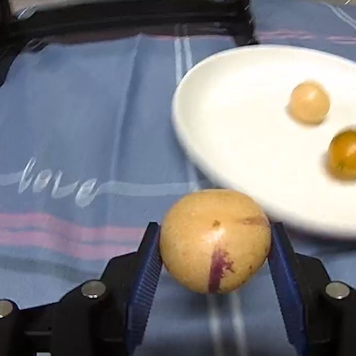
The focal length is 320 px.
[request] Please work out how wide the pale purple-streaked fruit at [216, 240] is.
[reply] 3.9 centimeters
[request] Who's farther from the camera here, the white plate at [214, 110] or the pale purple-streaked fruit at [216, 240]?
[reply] the white plate
